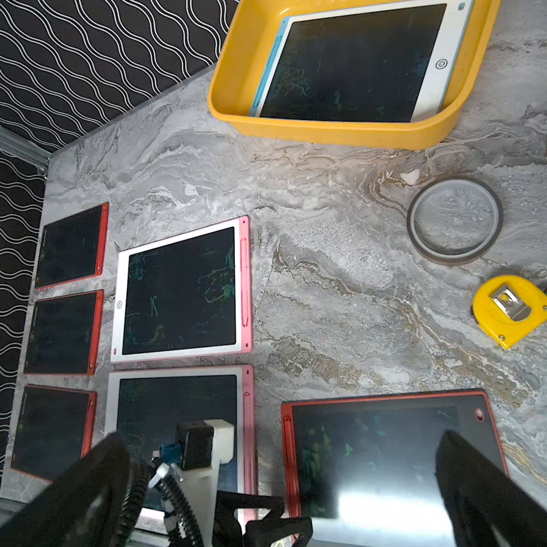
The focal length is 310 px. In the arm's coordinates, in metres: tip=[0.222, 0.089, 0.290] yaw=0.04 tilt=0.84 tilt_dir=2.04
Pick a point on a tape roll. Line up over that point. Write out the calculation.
Tape roll: at (455, 219)
Where the gripper would land: (397, 396)
Gap right in the image ≈ 0.078 m
Gap up in the image ≈ 0.180 m
Image right, in the arm's axes = (cos(yaw), sin(yaw)) = (cos(0.04), sin(0.04)) = (0.999, 0.040)
Image up, in the arm's axes = (-sin(yaw), cos(yaw)) = (-0.040, 0.999)
Move = gap right * image right + gap up * image up = 0.078 * (0.999, 0.040) + 0.180 * (-0.040, 0.999) = (0.071, 0.183) m
Goal = tip + move = (0.222, 0.089) + (0.071, 0.183) = (0.293, 0.272) m
Length of the move = sqrt(0.071^2 + 0.183^2) = 0.196 m
Lined up before moving (within 0.02 m)? 0.196 >= 0.02, so no
